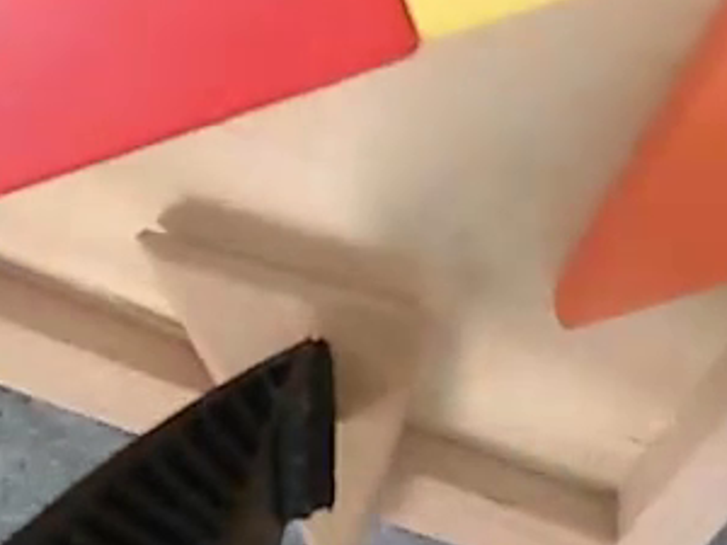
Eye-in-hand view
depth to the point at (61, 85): 112 mm
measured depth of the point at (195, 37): 108 mm
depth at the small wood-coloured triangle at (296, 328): 133 mm
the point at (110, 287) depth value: 135 mm
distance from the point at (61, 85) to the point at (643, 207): 63 mm
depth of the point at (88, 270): 134 mm
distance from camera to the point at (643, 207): 118 mm
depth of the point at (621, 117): 117 mm
